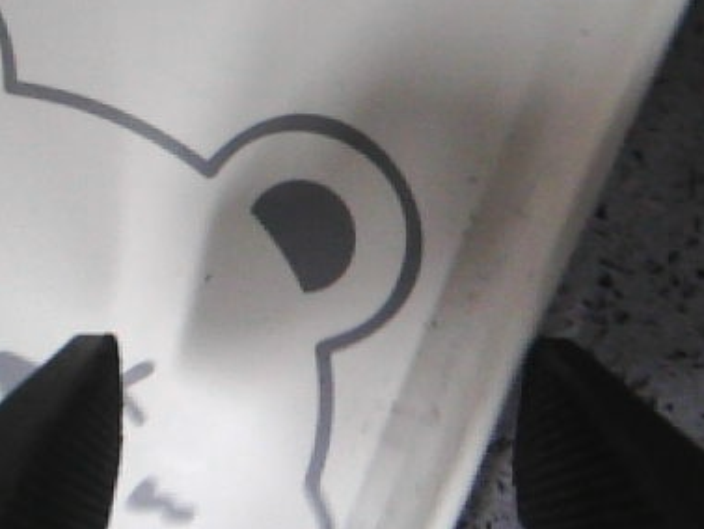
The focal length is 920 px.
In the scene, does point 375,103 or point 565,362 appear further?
point 375,103

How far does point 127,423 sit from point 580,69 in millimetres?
89

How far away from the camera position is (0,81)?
14.3 centimetres

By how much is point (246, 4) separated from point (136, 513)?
0.083m

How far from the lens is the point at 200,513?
0.499 ft

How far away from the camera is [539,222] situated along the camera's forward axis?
0.135 metres

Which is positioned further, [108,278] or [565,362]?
[108,278]

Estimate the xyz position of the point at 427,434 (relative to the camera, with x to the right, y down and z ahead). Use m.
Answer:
(0.011, 0.025, 0.143)

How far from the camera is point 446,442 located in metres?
0.143

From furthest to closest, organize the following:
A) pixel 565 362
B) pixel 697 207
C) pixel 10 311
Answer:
1. pixel 10 311
2. pixel 697 207
3. pixel 565 362

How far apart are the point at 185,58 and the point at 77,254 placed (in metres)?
0.036

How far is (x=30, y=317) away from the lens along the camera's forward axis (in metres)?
0.151

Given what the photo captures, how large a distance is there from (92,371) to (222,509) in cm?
5.5

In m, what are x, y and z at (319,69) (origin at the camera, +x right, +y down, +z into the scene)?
(-0.005, -0.029, 0.135)

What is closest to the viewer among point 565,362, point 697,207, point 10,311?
point 565,362

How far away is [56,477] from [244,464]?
0.193 ft

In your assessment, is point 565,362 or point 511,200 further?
point 511,200

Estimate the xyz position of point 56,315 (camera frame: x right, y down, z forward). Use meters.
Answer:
(-0.048, 0.008, 0.150)

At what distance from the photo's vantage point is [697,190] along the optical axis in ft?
0.429

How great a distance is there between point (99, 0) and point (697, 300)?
3.86 inches

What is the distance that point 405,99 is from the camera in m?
0.134

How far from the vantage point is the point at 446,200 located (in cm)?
13.6

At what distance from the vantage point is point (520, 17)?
12.9 centimetres
